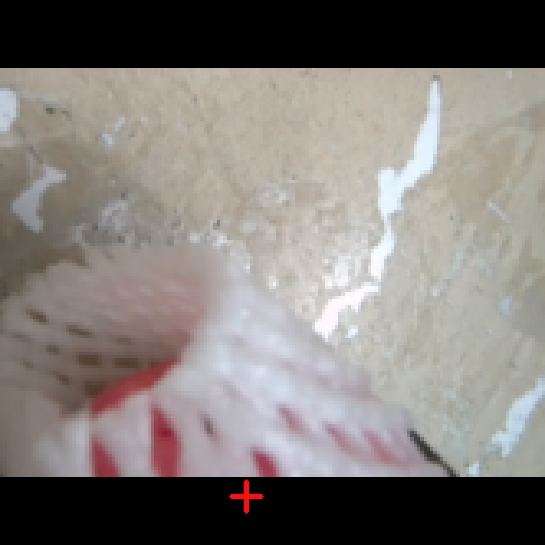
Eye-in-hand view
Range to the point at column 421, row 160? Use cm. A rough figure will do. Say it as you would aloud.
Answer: Fifteen centimetres.
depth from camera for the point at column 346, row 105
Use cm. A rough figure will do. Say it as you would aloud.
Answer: Thirteen centimetres.
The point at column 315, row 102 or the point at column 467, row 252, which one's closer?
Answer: The point at column 315, row 102.
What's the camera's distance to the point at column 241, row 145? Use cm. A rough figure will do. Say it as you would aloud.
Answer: Twelve centimetres.
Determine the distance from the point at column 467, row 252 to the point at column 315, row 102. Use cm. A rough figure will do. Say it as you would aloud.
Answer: Eight centimetres.
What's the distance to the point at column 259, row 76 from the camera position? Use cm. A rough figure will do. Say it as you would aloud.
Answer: Twelve centimetres.
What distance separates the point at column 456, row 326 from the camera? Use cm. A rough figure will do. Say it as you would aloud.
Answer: Sixteen centimetres.
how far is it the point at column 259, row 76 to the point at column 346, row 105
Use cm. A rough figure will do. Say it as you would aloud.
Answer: Three centimetres.
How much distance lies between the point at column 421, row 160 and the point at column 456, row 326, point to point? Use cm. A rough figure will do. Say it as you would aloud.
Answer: Six centimetres.
